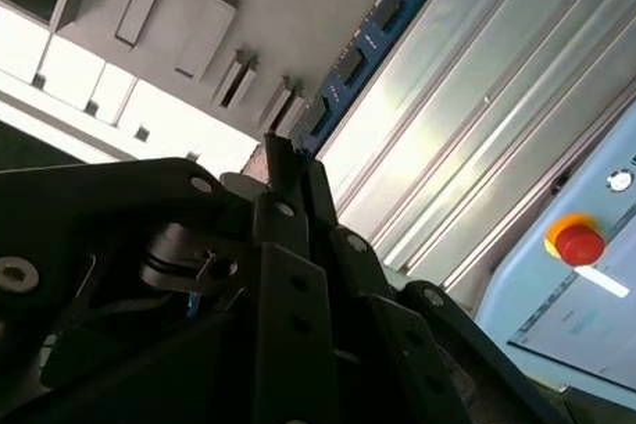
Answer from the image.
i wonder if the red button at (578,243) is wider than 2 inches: no
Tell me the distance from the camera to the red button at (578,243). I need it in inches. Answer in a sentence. The camera is separated from the red button at (578,243) by 14.8 inches.
